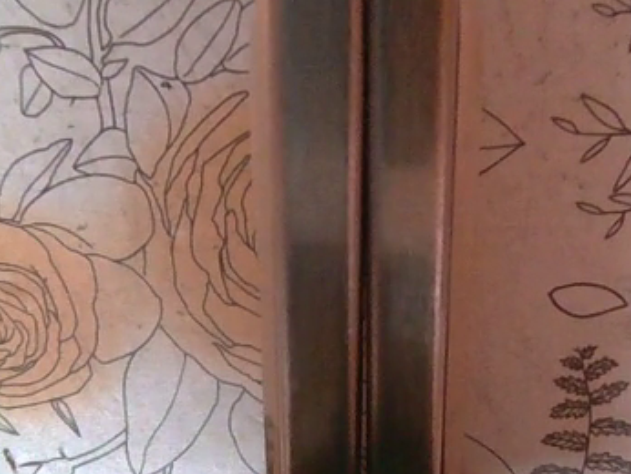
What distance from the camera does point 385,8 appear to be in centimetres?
7.2

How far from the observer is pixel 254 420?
0.305ft

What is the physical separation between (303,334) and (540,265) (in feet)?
0.101

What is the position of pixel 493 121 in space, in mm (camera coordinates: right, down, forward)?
(21, -13, 82)

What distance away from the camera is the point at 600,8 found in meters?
0.079

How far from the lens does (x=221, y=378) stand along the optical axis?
0.092 m

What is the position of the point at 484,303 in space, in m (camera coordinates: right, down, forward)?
(0.021, 0.008, 0.086)

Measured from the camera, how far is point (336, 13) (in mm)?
72

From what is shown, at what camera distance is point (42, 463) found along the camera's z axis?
9.8cm

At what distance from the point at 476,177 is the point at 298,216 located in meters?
0.023

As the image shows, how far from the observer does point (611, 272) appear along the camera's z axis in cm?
8.4

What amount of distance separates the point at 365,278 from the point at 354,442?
18 mm

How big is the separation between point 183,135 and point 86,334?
0.096ft

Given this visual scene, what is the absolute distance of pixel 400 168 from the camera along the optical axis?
0.243 feet

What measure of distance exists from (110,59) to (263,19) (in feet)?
0.062

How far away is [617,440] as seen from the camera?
88 millimetres

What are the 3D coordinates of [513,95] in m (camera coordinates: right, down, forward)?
(0.023, -0.016, 0.081)
